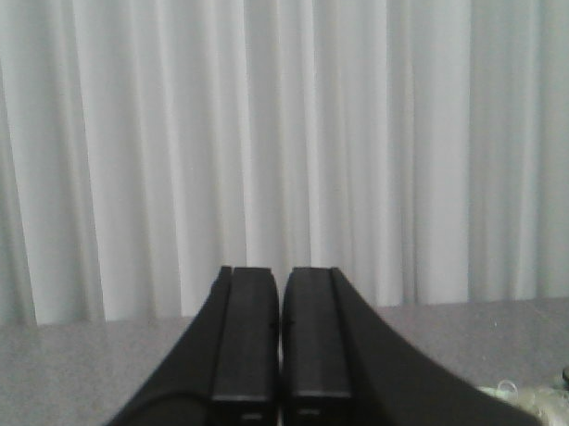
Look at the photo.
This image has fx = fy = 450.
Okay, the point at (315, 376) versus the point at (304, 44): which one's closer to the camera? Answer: The point at (315, 376) is nearer the lens.
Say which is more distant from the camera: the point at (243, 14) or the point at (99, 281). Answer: The farther one is the point at (99, 281).
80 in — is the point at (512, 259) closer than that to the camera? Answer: Yep
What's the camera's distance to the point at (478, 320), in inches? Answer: Maybe 32.4 in.
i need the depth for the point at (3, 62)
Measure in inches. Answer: I'd estimate 31.1 in.
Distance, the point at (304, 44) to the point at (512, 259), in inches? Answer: They're about 22.5 in apart.
